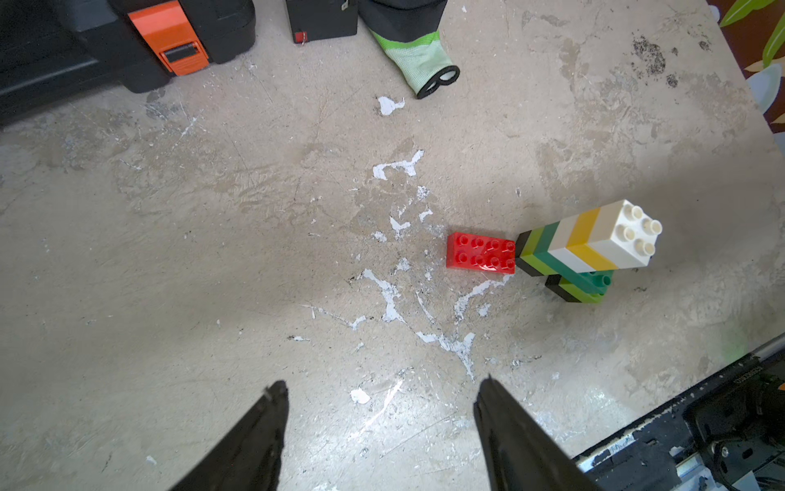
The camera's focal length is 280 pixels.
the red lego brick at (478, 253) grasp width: 31 mm
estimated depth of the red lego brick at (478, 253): 268 mm
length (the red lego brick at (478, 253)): 68 mm
